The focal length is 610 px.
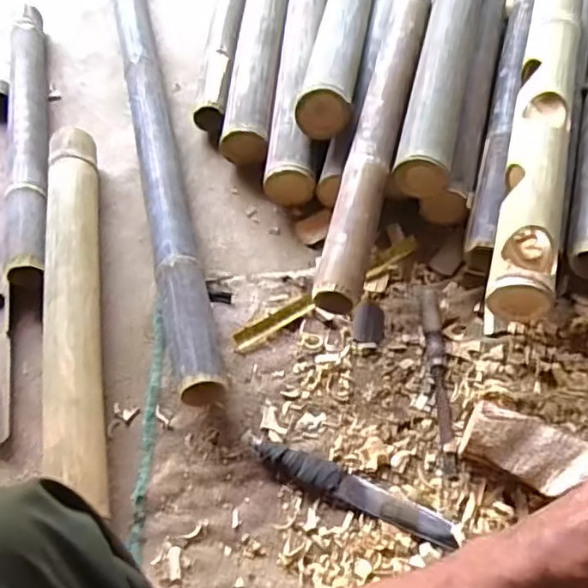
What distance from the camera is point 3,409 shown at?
2.505ft

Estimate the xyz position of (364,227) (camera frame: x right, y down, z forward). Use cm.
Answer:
(8.7, -7.9, 76.2)

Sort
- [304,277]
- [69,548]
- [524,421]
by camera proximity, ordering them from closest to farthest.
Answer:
1. [69,548]
2. [524,421]
3. [304,277]

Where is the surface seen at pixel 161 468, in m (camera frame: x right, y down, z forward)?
(-0.157, 0.209, 0.708)

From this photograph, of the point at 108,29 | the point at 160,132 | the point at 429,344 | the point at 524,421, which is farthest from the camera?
the point at 108,29

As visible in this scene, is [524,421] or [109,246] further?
[109,246]

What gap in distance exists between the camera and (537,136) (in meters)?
0.792

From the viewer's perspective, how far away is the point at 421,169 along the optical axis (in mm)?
823

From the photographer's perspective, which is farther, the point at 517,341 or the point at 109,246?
the point at 109,246

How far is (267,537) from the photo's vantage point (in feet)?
2.163

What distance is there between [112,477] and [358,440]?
0.970 feet

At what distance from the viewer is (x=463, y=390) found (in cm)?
73.4

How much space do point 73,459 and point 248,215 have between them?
44.0 cm

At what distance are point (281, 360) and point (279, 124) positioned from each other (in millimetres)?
377

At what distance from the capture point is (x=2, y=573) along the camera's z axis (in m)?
0.300

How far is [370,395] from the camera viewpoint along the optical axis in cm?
74.9

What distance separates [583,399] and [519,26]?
2.059 feet

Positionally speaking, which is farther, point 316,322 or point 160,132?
point 160,132

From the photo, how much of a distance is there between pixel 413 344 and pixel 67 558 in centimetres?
53.2

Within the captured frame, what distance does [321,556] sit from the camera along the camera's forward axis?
0.643m

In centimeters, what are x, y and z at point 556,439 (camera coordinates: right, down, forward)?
(28.6, 16.0, 64.9)

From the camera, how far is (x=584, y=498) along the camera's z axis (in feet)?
1.387

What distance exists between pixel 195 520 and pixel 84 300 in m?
0.313
